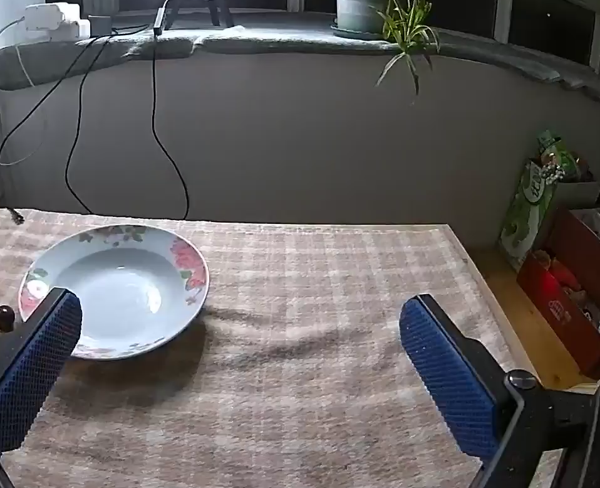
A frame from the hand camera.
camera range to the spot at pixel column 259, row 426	25.8 cm
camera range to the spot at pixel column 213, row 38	55.8 cm
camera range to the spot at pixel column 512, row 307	74.1 cm
